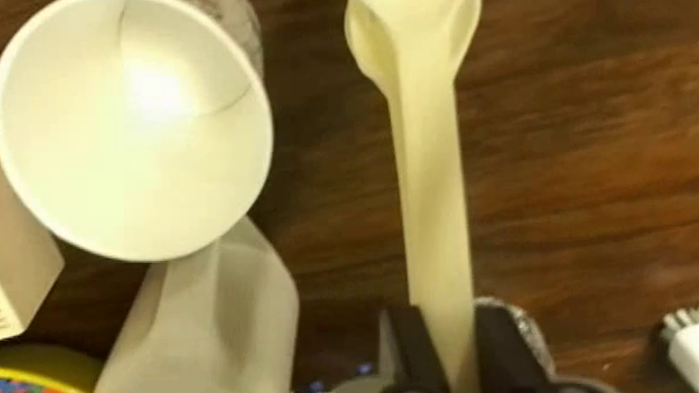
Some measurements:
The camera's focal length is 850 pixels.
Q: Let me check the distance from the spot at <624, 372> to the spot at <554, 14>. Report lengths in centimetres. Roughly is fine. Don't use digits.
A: Nineteen centimetres
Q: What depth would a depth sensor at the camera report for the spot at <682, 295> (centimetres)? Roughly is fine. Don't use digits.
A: Forty-two centimetres
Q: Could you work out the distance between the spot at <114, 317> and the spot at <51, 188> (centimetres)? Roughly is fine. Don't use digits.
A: Seventeen centimetres
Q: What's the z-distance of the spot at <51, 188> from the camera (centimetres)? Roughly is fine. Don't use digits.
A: Twenty-eight centimetres
